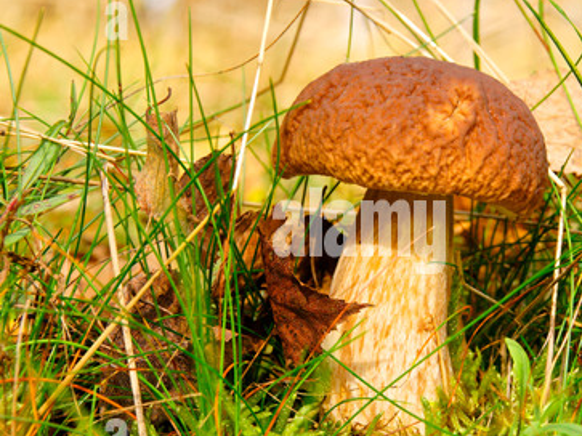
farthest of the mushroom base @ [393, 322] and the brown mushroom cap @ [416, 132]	mushroom base
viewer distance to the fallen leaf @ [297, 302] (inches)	10
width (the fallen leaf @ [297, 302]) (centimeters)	3
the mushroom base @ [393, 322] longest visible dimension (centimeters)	8
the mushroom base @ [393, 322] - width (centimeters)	4
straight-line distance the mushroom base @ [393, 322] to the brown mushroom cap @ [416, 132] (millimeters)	75
